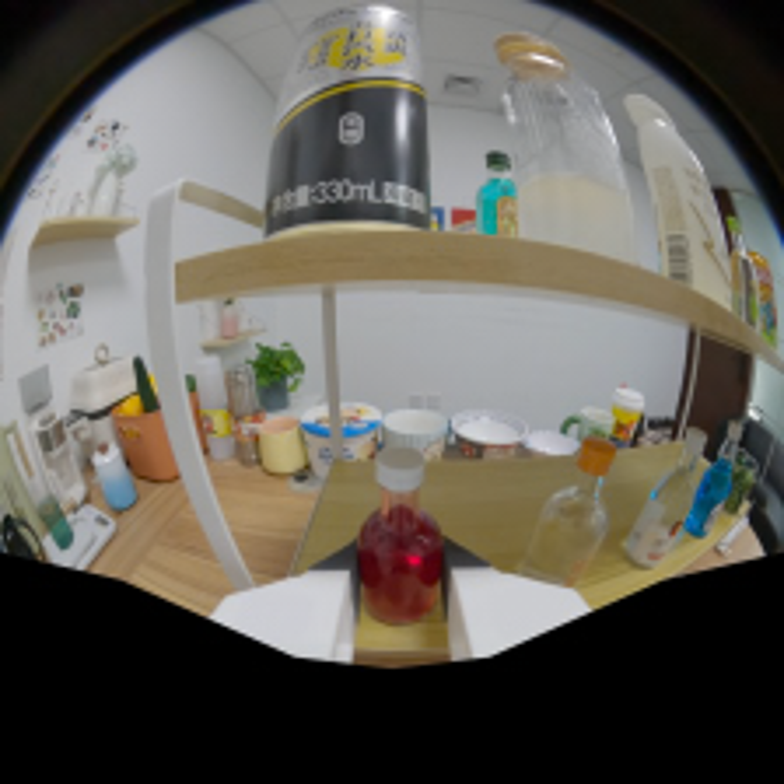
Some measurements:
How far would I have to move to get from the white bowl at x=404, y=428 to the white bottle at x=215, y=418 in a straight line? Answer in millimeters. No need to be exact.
376 millimeters

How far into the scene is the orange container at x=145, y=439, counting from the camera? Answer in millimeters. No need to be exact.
418 millimeters

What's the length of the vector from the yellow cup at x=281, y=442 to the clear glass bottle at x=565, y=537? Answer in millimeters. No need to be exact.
483 millimeters

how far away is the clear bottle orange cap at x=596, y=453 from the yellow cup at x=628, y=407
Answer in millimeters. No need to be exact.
596 millimeters

